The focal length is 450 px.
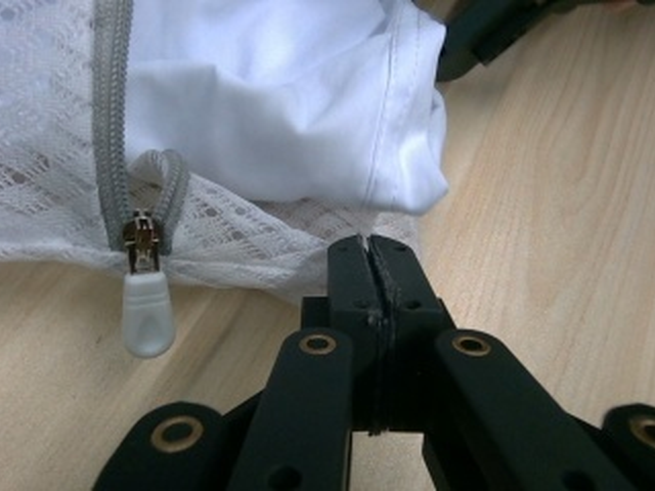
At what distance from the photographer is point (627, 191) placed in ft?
0.530

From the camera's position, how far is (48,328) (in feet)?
0.351

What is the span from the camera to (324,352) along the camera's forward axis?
0.066 m

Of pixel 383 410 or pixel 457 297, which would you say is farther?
pixel 457 297

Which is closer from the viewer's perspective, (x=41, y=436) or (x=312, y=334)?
(x=312, y=334)

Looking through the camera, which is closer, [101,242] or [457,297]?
[101,242]

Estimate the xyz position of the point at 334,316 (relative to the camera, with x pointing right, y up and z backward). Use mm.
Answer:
(1, -12, -75)

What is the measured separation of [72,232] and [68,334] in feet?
0.127

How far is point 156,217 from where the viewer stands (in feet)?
0.267

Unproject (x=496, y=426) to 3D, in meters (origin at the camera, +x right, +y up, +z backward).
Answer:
(0.020, -0.021, -0.052)

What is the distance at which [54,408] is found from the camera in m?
0.101

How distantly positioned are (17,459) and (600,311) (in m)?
0.163

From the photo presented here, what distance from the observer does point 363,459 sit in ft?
0.361

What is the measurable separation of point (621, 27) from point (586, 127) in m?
0.068

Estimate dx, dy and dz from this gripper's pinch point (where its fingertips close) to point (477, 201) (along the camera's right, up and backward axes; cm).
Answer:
(4.0, 2.2, -3.3)

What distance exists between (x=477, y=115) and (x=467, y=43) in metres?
0.028

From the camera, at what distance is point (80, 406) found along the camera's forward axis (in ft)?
0.336

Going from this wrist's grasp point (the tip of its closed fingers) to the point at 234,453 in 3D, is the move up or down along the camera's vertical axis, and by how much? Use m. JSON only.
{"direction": "down", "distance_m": 0.019}

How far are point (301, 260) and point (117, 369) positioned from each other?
5.4 centimetres

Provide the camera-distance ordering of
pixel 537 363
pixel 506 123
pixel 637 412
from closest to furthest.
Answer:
pixel 637 412, pixel 537 363, pixel 506 123

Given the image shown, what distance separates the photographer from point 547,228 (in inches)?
5.83

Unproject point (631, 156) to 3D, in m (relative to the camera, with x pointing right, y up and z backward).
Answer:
(0.116, 0.034, -0.169)

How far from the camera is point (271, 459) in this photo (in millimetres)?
48

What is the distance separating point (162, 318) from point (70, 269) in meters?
0.047

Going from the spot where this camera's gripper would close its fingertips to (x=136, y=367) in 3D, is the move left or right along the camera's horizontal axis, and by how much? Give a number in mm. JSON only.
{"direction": "left", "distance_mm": 56}

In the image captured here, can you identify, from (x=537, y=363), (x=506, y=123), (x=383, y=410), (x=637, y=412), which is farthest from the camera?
(x=506, y=123)

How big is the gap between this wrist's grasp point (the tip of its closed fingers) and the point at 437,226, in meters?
0.039
